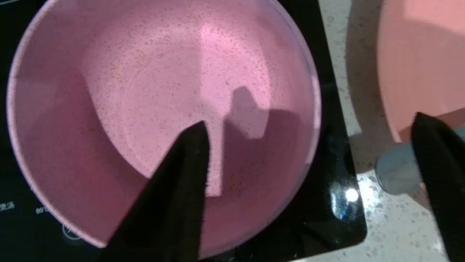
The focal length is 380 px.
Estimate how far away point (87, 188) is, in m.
0.16
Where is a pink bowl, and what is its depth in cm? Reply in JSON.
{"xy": [162, 47], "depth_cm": 18.7}
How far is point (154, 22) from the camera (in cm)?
18.1
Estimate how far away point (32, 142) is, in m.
0.15
